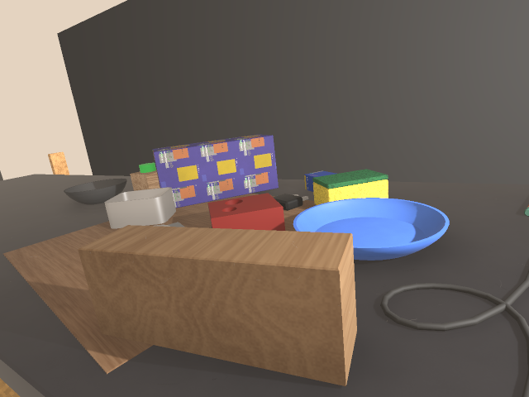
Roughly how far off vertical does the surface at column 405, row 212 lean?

approx. 46°

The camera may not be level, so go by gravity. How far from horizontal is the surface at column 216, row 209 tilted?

approx. 0°

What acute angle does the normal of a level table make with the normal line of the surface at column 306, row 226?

approx. 44°

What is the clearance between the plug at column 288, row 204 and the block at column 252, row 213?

approx. 2.1 cm

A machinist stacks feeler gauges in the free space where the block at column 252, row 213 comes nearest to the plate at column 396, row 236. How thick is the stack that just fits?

approx. 1.7 cm

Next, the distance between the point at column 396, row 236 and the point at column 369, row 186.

approx. 11.2 cm

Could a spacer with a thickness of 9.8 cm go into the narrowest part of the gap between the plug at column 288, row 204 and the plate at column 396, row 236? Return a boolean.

false

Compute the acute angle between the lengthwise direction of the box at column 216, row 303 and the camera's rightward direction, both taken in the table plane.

approx. 22°

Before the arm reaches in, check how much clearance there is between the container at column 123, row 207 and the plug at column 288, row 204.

approx. 15.5 cm

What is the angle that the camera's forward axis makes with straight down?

approx. 75°

